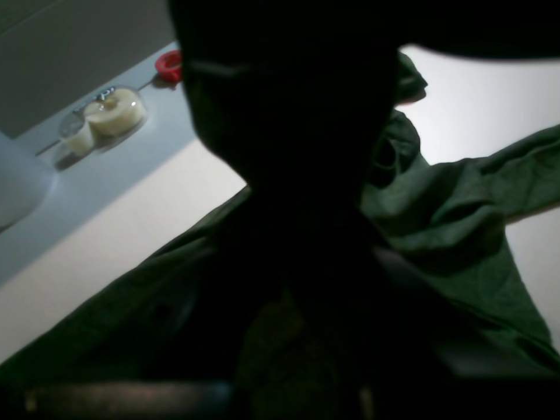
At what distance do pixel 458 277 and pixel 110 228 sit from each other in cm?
27.6

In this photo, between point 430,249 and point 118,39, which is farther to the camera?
point 118,39

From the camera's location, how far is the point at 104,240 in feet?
0.93

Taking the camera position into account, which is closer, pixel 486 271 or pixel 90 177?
pixel 486 271

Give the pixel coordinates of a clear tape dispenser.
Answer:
[105,117]

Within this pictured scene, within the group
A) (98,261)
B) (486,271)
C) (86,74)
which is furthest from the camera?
(86,74)

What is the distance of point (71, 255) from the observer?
0.28m

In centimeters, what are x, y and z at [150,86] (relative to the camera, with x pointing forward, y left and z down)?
(40.6, 16.0, -15.4)

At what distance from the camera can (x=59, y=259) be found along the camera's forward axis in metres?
0.28

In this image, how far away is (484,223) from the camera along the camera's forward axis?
0.585ft

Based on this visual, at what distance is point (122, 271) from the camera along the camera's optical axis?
258 mm

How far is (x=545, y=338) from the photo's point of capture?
155mm

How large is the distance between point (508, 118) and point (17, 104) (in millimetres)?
511

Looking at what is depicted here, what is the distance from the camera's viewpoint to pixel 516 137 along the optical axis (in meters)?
0.23

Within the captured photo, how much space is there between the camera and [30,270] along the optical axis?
28.7 cm

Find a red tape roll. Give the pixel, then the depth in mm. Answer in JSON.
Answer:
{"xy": [169, 66], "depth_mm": 403}

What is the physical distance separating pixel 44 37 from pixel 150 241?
28.2 cm

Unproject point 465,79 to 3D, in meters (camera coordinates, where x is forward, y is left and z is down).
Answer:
(0.279, -0.171, -0.120)
